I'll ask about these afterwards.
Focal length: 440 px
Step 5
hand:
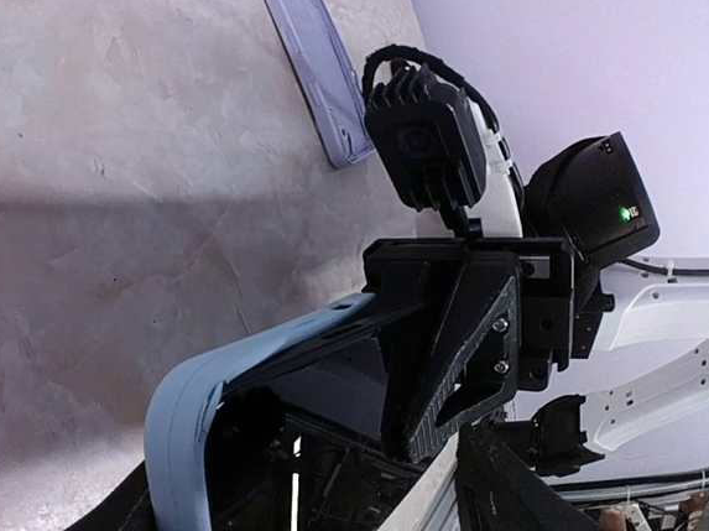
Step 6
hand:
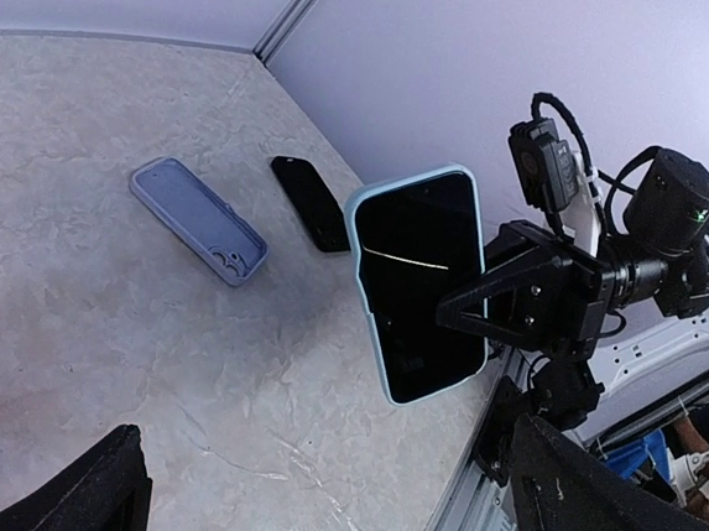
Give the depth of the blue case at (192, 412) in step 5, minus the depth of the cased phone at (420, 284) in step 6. -17.1 cm
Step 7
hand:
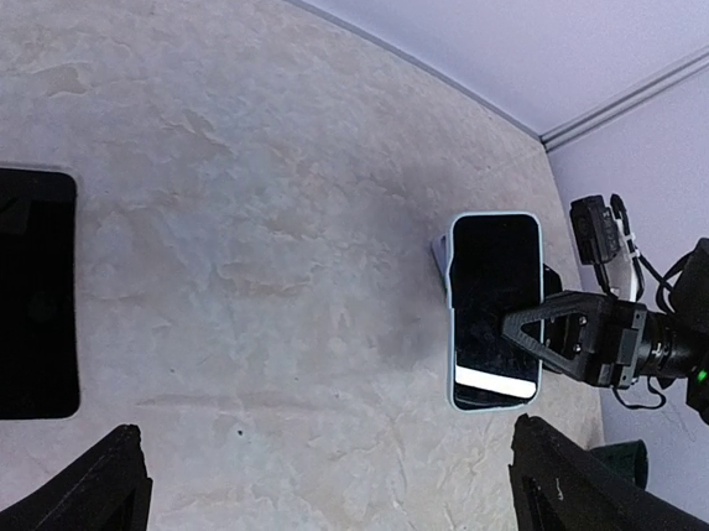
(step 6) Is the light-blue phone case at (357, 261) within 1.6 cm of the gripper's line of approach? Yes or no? No
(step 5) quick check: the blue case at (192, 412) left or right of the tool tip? Left
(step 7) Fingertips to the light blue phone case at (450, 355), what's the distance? 23.1 cm
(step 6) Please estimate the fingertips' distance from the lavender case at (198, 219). 35.9 cm
